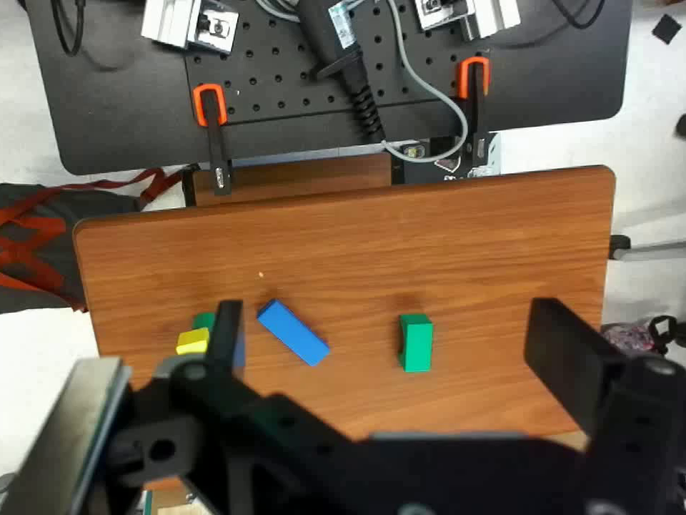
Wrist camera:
**which is nearer, the point at (x=145, y=199) or the point at (x=144, y=232)
Answer in a sentence.**
The point at (x=144, y=232) sits closer.

**Which is nearer to us in this shot, the point at (x=370, y=371) or the point at (x=78, y=202)? Answer in a sentence.**
That's the point at (x=370, y=371).

**How far off is the point at (x=144, y=232) from the point at (x=181, y=289), in millimeters? No need to be exact. Answer in a sentence.**
It's about 75 mm.

**The point at (x=506, y=363) and the point at (x=43, y=317): which of them is farther from the lens? Tell me briefly.**
Looks like the point at (x=43, y=317).

**is the point at (x=181, y=289) closer than 1000 mm to the camera
(Y/N)**
Y.

